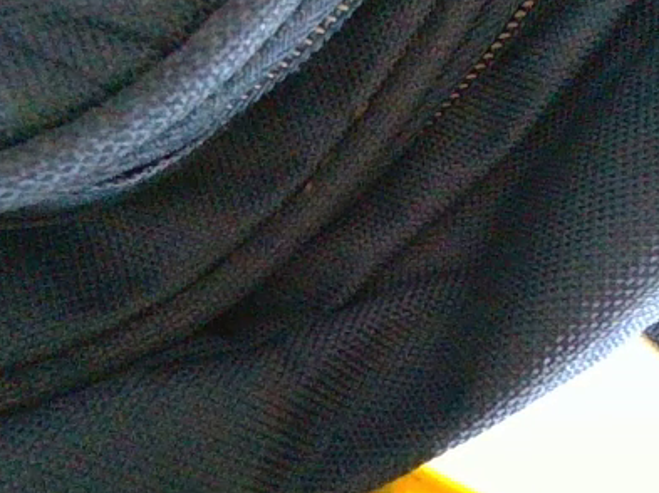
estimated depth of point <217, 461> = 6.9 centimetres.
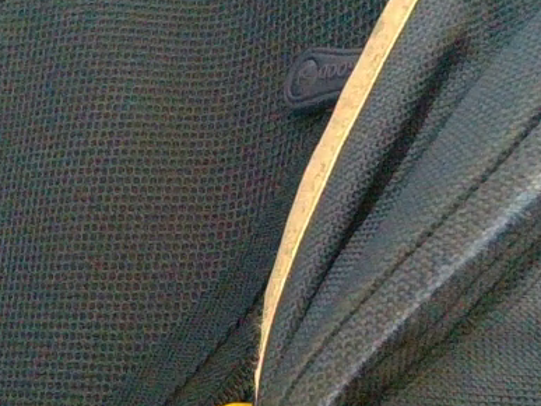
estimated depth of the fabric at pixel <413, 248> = 6.7 centimetres.
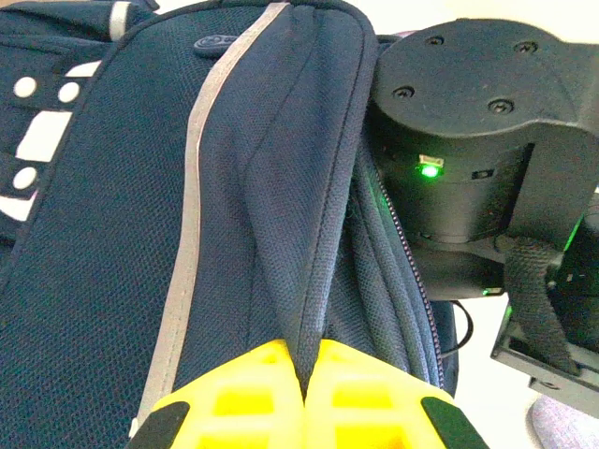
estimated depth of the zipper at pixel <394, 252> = 10.4 centimetres.
